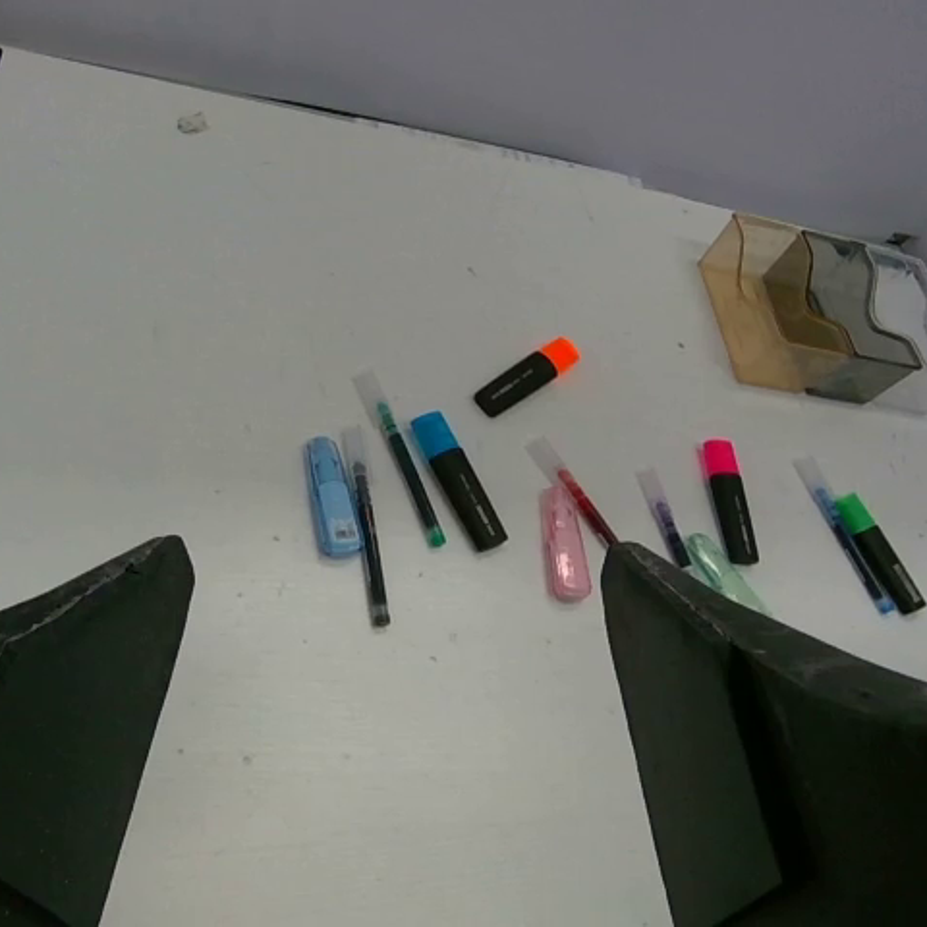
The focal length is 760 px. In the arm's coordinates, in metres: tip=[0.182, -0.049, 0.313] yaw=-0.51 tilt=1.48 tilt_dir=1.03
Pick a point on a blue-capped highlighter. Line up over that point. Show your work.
Blue-capped highlighter: at (338, 532)
Spot straight below the gripper: (218, 812)
Offset right in the picture ≈ 0.047 m
Offset up in the picture ≈ 0.162 m
Picture right, in the arm's axes = (cos(yaw), sin(yaw)) = (cos(-0.51), sin(-0.51)) = (0.873, -0.488)
Picture up, in the arm's axes = (-sin(yaw), cos(yaw)) = (0.488, 0.873)
Move = offset right · picture right + offset up · picture up = 0.047 · (0.873, -0.488) + 0.162 · (0.488, 0.873) = (0.120, 0.118) m
New position = tip + move = (0.182, -0.049) + (0.120, 0.118) = (0.302, 0.069) m
Distance to move = √(0.120² + 0.118²) = 0.168 m
Lined up before the move (within 0.02 m)? 0.168 ≥ 0.02, so no
